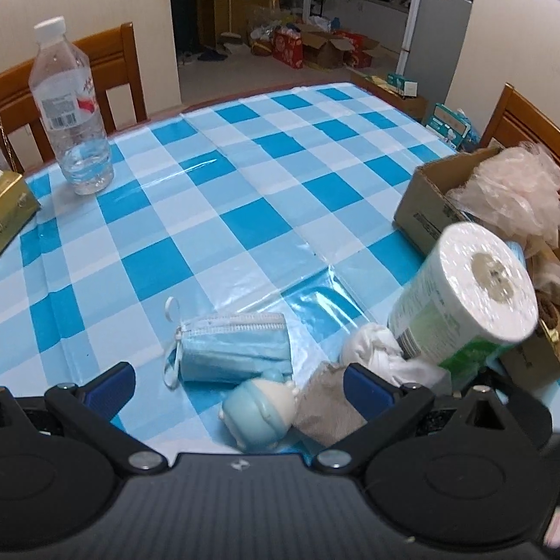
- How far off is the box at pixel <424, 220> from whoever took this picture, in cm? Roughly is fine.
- 28 cm
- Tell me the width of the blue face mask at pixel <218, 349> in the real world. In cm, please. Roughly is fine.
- 5 cm
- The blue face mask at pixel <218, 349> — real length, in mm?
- 97 mm
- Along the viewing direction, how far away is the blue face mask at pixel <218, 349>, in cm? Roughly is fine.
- 21 cm
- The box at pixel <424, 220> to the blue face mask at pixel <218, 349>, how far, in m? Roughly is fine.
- 0.24 m
